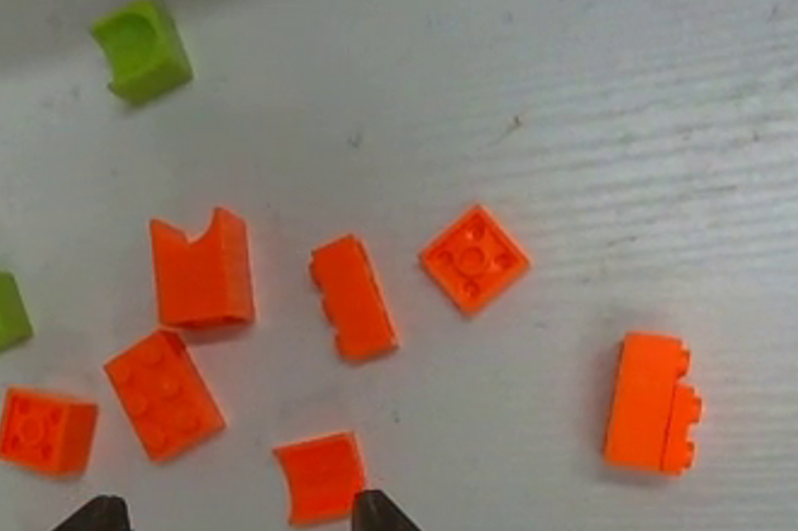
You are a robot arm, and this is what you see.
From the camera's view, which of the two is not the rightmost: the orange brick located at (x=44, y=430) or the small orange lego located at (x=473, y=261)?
the orange brick

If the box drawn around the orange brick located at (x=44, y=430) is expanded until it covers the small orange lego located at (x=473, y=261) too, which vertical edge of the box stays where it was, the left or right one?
left

